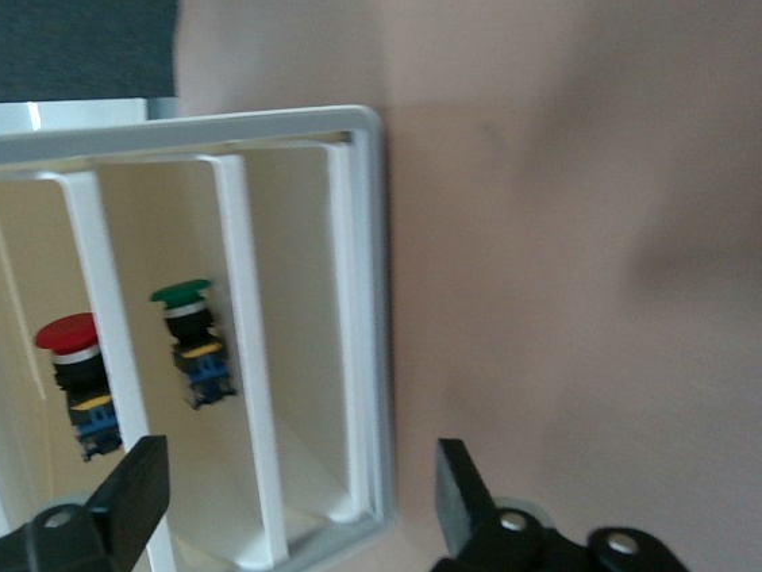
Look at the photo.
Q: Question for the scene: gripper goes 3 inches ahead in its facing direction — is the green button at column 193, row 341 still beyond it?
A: Yes.
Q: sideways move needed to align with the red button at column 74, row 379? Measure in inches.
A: left: 5.5
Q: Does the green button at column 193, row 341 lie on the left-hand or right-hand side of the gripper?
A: left
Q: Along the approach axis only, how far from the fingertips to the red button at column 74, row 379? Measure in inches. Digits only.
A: 5.3
